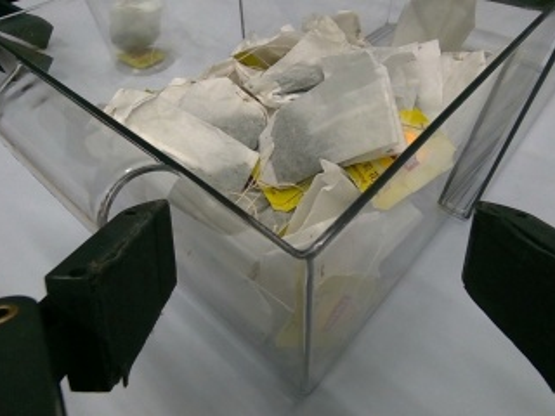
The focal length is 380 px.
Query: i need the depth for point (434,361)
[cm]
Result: 14.5
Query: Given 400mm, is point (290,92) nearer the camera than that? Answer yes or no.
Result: yes
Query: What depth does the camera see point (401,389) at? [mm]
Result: 138
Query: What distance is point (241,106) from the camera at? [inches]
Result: 6.4
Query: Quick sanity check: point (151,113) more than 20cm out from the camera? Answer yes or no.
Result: no
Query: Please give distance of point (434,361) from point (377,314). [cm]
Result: 2.8
